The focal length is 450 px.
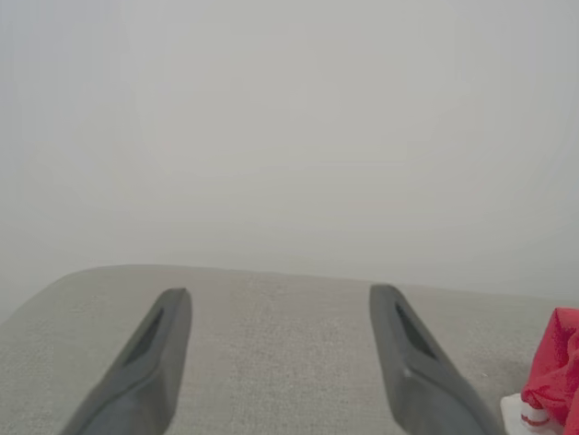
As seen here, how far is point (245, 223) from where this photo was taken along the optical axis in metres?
0.710

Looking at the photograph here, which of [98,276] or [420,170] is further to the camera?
[420,170]

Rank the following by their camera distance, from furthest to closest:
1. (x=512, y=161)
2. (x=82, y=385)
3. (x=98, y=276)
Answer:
(x=512, y=161) > (x=98, y=276) > (x=82, y=385)

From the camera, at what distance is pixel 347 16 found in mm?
609

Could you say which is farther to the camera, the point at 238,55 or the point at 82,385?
the point at 238,55

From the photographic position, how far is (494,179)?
2.196 feet

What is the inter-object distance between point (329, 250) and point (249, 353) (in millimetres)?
355

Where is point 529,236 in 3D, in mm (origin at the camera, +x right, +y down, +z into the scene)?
(373, 30, 696)

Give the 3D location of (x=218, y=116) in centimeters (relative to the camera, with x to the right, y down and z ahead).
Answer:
(-10.2, -14.3, 65.9)

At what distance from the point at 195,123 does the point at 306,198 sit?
0.643 ft

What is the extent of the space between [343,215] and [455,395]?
0.630 meters

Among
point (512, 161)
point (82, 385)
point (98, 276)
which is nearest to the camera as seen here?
point (82, 385)

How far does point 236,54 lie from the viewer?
0.631 meters

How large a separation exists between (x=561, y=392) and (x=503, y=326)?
0.197 meters

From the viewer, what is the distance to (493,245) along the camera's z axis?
70.4 centimetres

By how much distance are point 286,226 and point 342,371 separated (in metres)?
0.367

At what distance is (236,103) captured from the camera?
2.140ft

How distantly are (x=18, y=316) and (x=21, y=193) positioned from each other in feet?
1.086

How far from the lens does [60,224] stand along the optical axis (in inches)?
28.85

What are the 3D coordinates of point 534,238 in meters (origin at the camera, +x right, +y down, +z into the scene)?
(0.381, 0.033, 0.696)

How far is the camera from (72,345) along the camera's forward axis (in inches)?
15.71

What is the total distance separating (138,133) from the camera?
26.55 inches
